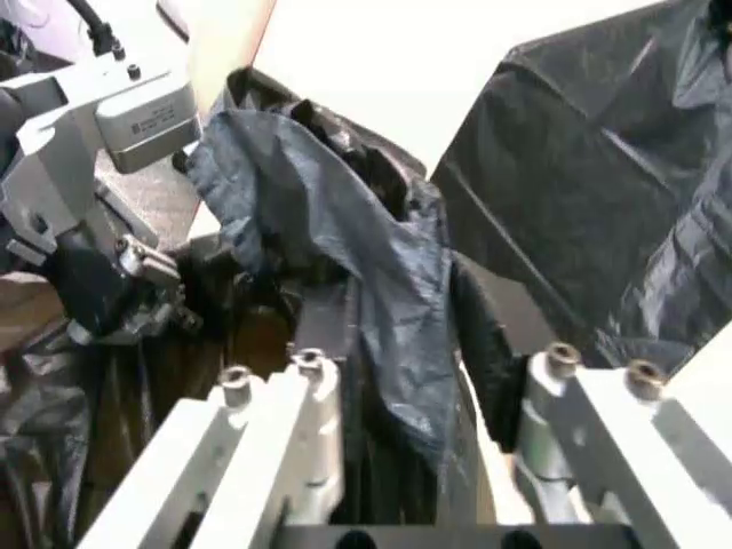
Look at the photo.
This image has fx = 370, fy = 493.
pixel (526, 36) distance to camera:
43.1 cm.
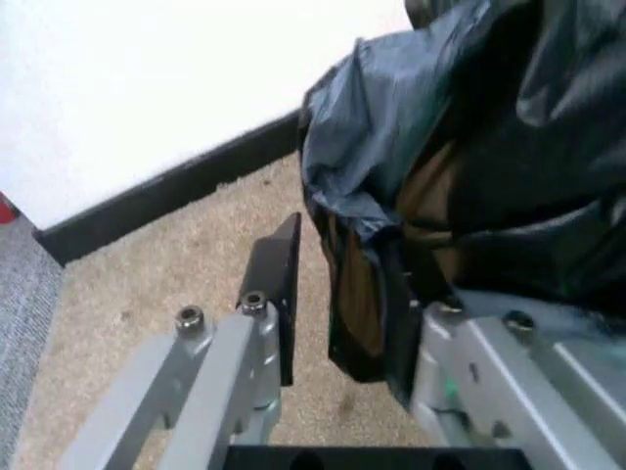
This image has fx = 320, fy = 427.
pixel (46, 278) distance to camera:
50.5 cm.
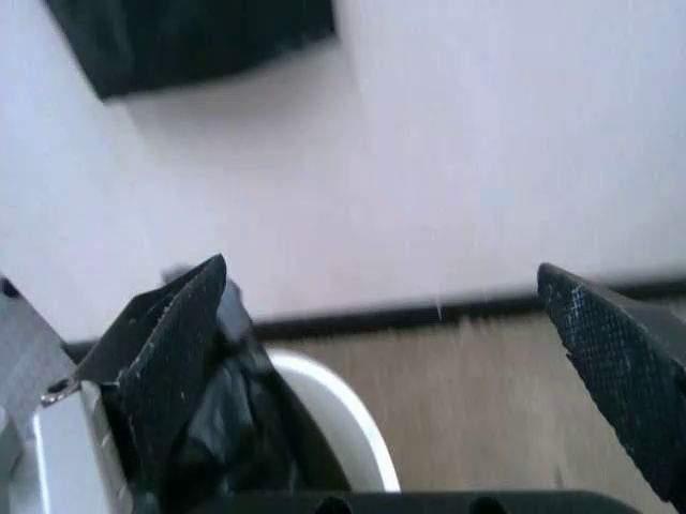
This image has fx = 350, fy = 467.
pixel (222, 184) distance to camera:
50.6 cm.
